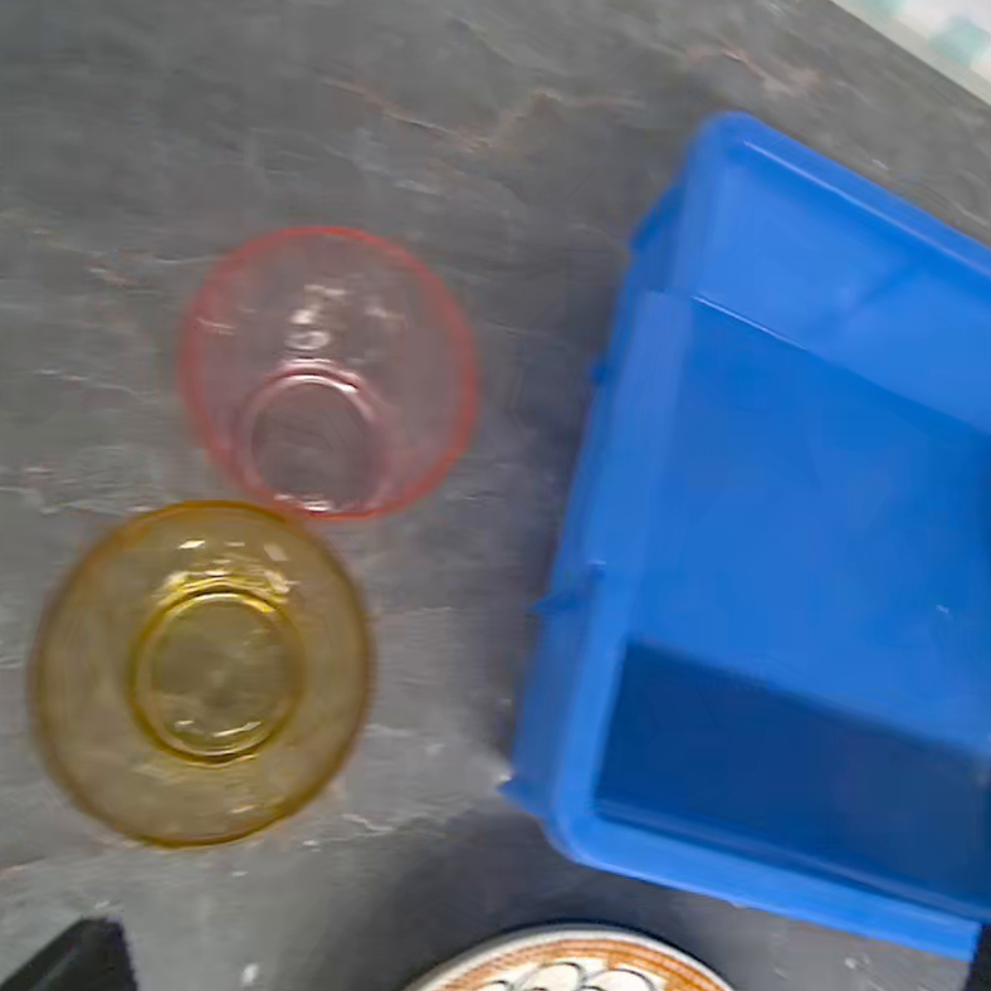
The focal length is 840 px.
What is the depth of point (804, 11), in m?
0.463
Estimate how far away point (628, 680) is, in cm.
34.8
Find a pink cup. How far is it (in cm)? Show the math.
Pixel: (328, 367)
Endpoints: (319, 227), (336, 518)
Size in pixels = sqrt((336 - 319)^2 + (518 - 227)^2) = 291 px
Actual size ≈ 11.2 cm
Depth = focal length * actual size / size in pixels = 840 * 11.2 / 291 = 32.3 cm
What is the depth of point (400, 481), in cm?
33.8
